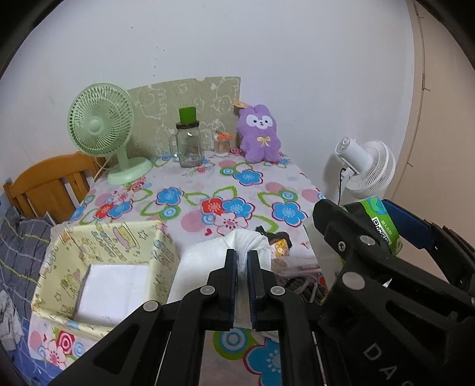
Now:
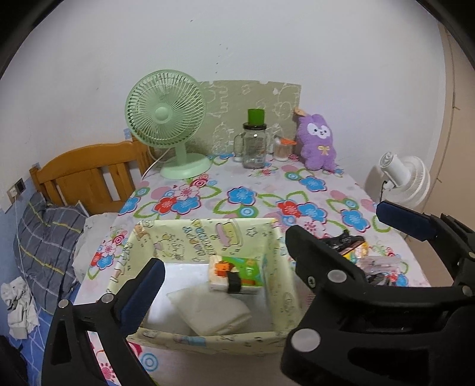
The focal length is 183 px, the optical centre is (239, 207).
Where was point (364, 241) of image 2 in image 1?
[282, 239]
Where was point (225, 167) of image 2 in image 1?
[163, 168]
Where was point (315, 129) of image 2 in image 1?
[255, 120]
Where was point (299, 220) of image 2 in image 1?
[220, 218]
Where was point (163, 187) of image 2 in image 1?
[106, 193]
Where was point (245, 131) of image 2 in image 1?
[178, 131]
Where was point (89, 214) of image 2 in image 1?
[55, 224]
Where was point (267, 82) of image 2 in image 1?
[204, 78]
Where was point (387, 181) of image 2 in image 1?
[346, 168]
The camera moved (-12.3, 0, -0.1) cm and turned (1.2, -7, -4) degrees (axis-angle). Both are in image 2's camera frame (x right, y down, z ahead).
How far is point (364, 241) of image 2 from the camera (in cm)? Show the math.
In image 1: (282, 239)
Lens distortion: too large to triangulate
Depth ≈ 25.4 cm
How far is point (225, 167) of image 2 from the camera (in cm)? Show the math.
In image 1: (163, 168)
Lens distortion: too large to triangulate
Depth ≈ 57.9 cm
